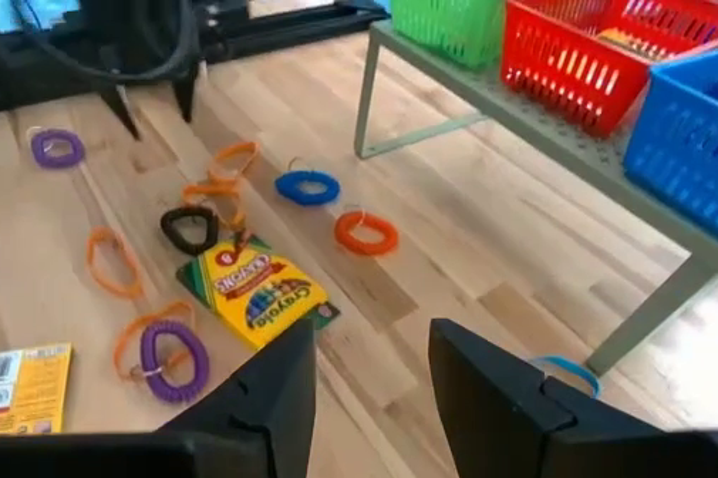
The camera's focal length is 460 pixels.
Expressed in the hand's own frame, the displacement to the blue basket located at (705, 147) is 16.9 centimetres to the right, 2.6 centimetres up and 13.1 centimetres forward.
The end effector reaches the purple coil located at (172, 393) with its fingertips after moving 11.7 centimetres to the left, 13.1 centimetres down and 14.7 centimetres forward.
